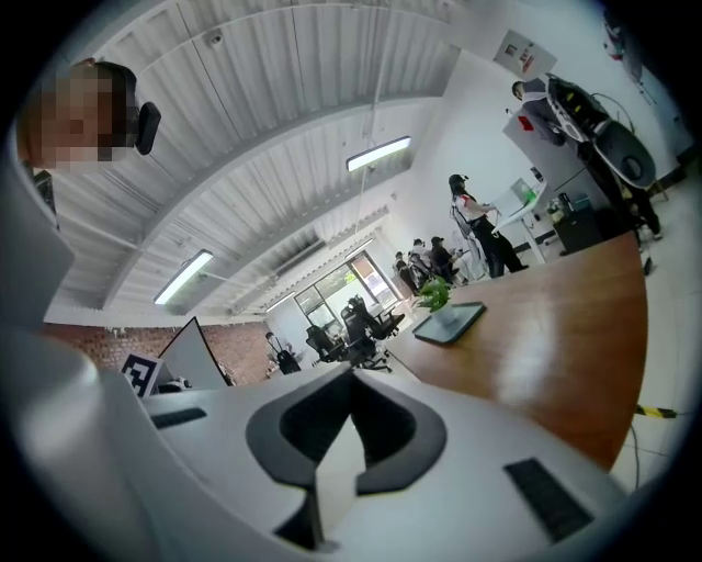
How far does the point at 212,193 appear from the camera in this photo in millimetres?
1476

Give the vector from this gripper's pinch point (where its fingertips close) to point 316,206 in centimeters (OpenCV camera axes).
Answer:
(-65.4, -145.7, 294.7)

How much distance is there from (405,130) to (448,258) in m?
2.50

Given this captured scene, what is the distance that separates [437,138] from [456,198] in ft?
5.27

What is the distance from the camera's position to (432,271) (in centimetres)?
289.9

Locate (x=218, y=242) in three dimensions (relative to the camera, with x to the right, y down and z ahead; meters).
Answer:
(-2.041, -0.567, 2.143)

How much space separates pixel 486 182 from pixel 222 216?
159.18 inches

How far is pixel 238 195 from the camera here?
1.77 meters

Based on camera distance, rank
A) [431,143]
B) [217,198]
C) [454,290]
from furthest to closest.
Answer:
[431,143] → [217,198] → [454,290]

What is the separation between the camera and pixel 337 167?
245.0cm

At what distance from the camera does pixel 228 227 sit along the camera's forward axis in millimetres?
2073

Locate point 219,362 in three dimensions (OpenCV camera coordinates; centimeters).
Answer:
(-277.7, 179.9, 275.9)

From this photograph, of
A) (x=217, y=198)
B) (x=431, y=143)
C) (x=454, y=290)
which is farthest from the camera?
(x=431, y=143)

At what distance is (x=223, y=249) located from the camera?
233.3cm

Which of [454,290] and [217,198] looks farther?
[217,198]

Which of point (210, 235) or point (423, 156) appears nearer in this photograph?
point (210, 235)

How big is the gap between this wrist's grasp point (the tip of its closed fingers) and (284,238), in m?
3.15

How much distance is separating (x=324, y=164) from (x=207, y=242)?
211.5 centimetres

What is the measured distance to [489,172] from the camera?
1876 mm

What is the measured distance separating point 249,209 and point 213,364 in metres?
2.04

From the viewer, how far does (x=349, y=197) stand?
3.14m

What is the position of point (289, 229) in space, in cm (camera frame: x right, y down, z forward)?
(-114.6, -91.0, 292.6)

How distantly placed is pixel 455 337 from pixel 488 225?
1967mm

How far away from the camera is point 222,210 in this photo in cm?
176.4

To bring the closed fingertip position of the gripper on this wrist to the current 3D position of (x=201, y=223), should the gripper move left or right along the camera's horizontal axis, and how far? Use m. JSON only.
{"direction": "left", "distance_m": 1.942}

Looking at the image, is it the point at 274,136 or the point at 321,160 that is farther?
the point at 321,160
